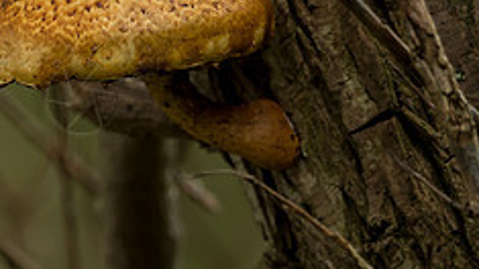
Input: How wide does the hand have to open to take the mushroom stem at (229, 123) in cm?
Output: 1.8 centimeters
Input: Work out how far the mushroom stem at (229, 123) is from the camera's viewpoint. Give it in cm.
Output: 51.5 centimeters
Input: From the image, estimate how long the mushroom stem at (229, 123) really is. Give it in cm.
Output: 6.4 centimeters
